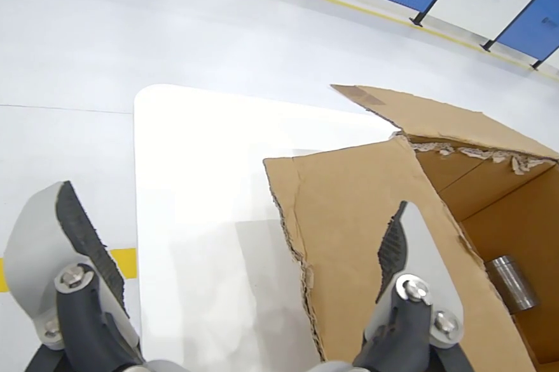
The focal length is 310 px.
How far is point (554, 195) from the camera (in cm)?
36.9
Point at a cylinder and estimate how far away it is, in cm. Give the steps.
Location: (512, 280)
Edge pixels: (495, 258), (526, 310)
Size in the image = sqrt((526 - 495)^2 + (310 - 258)^2) = 61 px
Real size: about 7.1 cm
Distance from the camera = focal length * real size / size in the image = 310 * 7.1 / 61 = 36.1 cm
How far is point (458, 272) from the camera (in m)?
0.191
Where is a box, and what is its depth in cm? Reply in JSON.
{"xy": [358, 228], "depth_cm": 20.9}
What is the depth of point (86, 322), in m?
0.069
